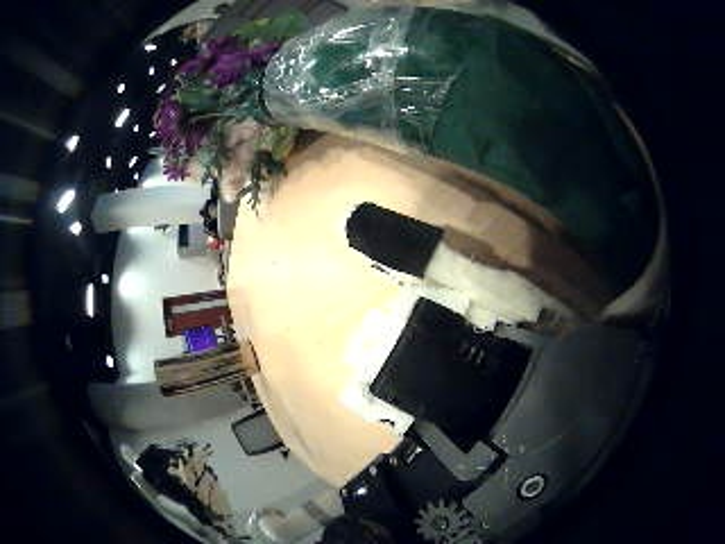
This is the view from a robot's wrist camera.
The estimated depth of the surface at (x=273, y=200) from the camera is 20.8 cm.
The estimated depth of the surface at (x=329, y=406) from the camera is 15.3 cm.
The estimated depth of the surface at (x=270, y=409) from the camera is 41.7 cm.
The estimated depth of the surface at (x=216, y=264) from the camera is 349.1 cm.
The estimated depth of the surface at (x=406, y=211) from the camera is 8.3 cm.
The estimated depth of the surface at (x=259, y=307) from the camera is 28.7 cm.
